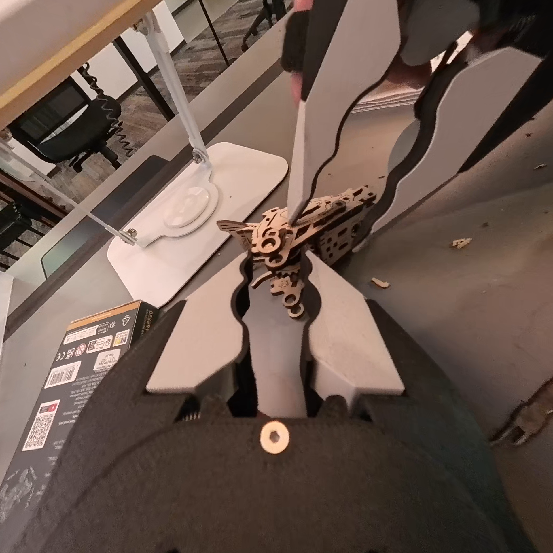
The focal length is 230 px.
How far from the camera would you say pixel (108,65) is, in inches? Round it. 122 inches
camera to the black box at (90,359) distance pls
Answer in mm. 194 millimetres
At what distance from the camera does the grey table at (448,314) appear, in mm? 141 millimetres
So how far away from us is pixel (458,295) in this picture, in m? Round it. 0.14 metres
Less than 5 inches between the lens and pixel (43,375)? No
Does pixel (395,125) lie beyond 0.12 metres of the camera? Yes
